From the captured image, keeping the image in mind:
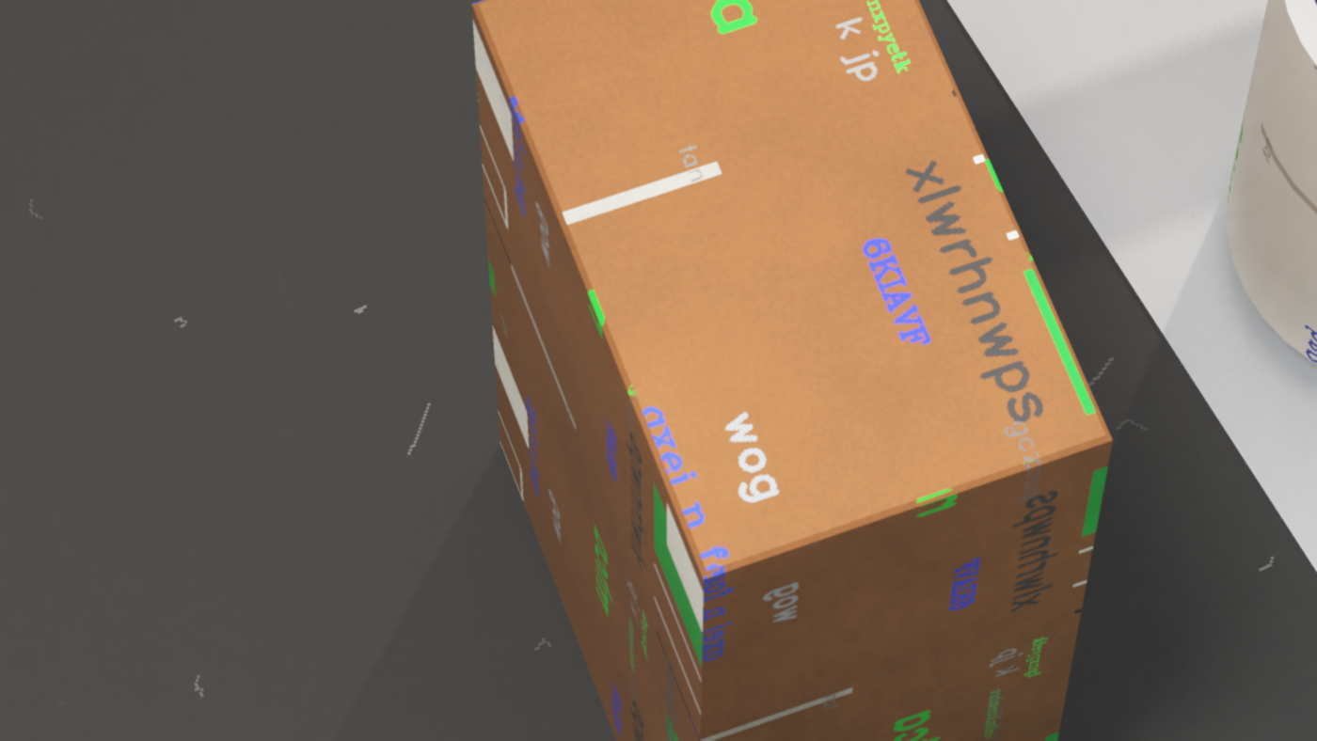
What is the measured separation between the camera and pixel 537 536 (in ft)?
3.17

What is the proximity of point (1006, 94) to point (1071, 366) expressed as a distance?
209 millimetres

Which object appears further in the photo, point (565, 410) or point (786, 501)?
point (565, 410)

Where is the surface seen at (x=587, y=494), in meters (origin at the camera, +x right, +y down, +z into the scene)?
(-0.011, 0.020, 0.882)

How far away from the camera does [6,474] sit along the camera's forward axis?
0.97 meters

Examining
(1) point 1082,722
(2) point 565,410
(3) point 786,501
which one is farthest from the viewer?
(1) point 1082,722

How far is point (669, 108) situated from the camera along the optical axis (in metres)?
0.82

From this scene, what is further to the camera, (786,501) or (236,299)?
(236,299)

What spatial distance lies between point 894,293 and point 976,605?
5.8cm

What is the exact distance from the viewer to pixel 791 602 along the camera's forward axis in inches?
31.83

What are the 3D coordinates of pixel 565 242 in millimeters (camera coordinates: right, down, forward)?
(-14, -19, 812)

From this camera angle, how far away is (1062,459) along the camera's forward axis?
0.80m

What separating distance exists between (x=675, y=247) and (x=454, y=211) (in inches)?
7.45

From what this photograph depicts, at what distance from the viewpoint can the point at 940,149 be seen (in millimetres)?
816

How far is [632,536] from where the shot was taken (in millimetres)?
846

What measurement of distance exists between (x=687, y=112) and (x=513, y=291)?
8.0 cm

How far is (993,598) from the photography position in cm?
83.8

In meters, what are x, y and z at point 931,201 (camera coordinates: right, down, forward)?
(0.040, -0.025, 0.812)

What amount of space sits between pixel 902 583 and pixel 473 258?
19.3 centimetres

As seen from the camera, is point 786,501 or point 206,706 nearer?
point 786,501

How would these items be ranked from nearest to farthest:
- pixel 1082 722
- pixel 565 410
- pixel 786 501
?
pixel 786 501, pixel 565 410, pixel 1082 722

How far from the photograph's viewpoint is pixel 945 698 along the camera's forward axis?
87.0cm

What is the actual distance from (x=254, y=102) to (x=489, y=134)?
156mm
